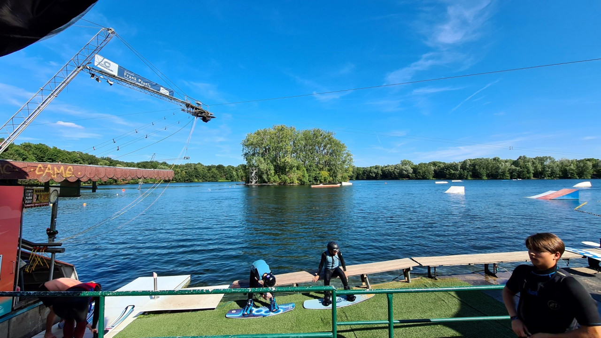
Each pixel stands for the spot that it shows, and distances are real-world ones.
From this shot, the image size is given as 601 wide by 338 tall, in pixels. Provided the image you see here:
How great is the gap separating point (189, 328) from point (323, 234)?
14032 mm

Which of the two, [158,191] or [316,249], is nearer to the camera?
[316,249]

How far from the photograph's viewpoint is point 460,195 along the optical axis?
51.2 meters

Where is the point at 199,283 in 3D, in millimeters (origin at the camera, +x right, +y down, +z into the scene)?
(-4325, 4929, 10938)

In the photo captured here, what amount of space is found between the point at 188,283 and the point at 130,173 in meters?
5.28

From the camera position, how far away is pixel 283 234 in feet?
65.4

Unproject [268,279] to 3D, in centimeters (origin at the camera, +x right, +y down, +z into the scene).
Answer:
(-85, 295, 680)

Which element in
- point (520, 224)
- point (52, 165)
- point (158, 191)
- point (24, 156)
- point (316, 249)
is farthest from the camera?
point (158, 191)

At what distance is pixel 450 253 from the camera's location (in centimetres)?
1415

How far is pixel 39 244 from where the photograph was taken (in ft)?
20.0

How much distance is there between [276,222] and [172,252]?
414 inches

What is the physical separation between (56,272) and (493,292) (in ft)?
41.2

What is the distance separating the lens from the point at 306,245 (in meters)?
16.5

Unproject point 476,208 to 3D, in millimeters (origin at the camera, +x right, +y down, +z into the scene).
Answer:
(22058, 4977, 31953)

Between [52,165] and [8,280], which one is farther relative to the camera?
[52,165]

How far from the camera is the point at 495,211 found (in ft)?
95.8

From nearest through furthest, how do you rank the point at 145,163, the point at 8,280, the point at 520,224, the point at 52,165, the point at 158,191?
1. the point at 8,280
2. the point at 52,165
3. the point at 520,224
4. the point at 145,163
5. the point at 158,191

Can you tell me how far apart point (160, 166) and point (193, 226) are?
29.8 ft

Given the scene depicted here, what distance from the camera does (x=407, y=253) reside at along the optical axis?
565 inches

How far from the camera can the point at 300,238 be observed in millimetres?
18312

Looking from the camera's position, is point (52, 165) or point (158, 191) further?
point (158, 191)

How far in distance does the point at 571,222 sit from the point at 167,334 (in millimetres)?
32544

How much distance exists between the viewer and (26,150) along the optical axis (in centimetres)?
6419
